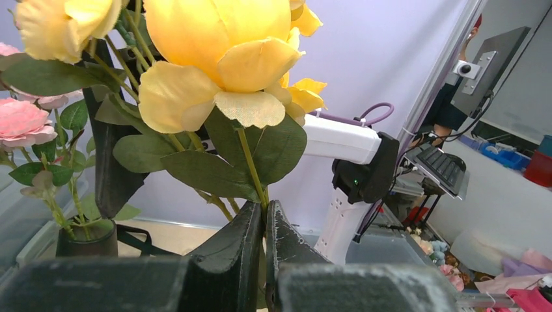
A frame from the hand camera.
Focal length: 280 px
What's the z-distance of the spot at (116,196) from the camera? The spot at (116,196) sits about 16.6cm away.
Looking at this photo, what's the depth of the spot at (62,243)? 40.0cm or so.
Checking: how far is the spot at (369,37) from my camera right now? Roughly 69.8cm.
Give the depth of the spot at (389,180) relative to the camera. Looks like 48.8cm.
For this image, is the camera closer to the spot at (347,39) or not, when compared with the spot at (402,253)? Yep
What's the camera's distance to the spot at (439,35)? Maybe 72.7cm.
